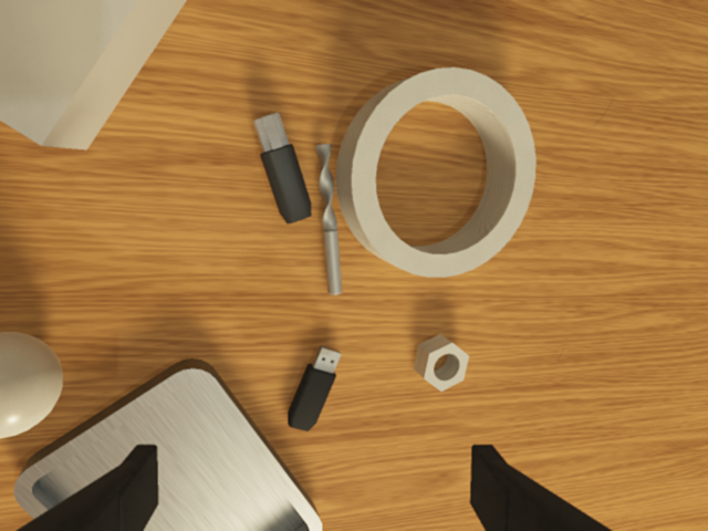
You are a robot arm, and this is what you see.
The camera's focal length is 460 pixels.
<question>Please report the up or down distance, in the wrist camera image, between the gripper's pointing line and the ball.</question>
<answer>2.1 cm up</answer>
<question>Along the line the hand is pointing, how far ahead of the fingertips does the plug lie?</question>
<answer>7.2 cm</answer>
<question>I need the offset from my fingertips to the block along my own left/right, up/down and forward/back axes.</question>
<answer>8.2 cm left, 12.9 cm up and 0.7 cm back</answer>
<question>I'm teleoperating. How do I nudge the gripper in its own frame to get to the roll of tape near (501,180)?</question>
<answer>9.8 cm right, 10.5 cm up and 10.1 cm forward</answer>
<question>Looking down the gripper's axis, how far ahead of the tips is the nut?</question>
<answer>11.9 cm</answer>
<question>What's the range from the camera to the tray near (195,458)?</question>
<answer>24.2 cm</answer>
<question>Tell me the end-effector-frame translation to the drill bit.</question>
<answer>0.7 cm right, 8.2 cm up and 8.8 cm forward</answer>
